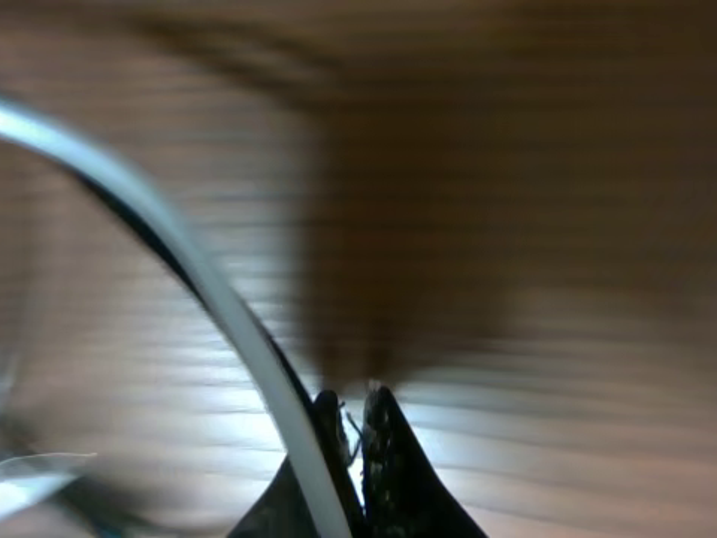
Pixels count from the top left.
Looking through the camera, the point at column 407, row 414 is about 0.107 metres away.
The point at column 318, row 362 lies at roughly 0.105 metres from the camera.
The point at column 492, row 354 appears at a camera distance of 0.102 metres.
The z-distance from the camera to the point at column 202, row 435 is 0.113 metres.
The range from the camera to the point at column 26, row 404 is 0.114 metres.
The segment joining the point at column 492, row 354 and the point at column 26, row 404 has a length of 0.110 metres.
